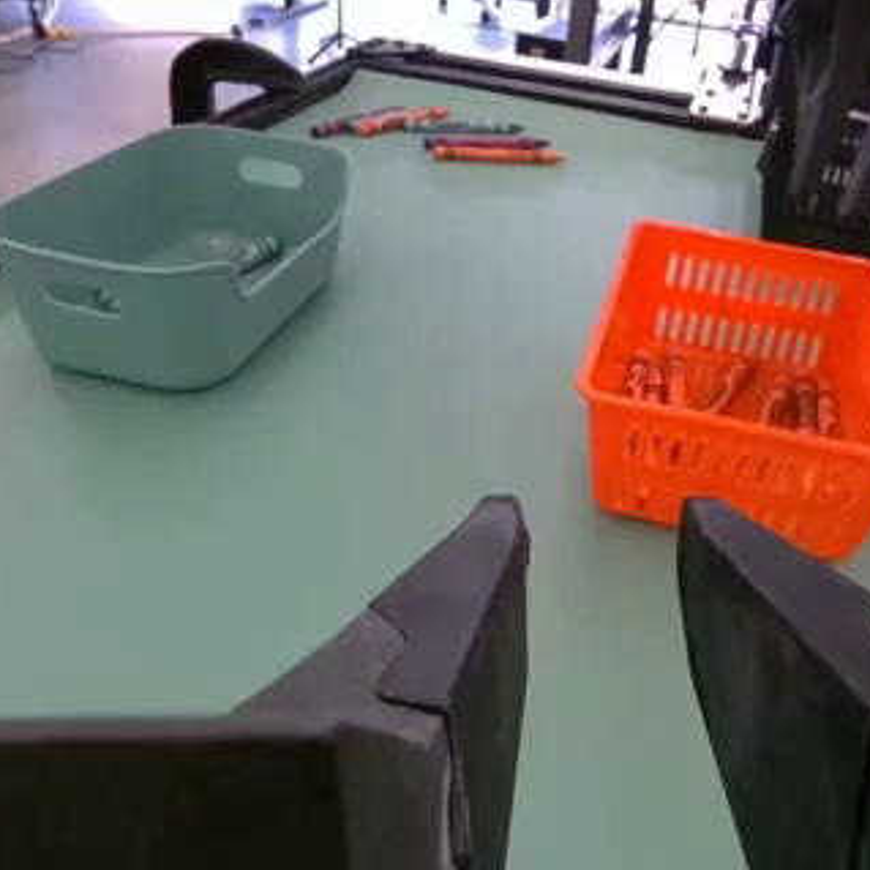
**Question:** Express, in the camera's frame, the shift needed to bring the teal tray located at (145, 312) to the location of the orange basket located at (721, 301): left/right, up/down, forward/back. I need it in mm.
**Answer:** 244 to the right; 12 up; 78 forward

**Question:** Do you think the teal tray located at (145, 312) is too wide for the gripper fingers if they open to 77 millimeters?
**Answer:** yes

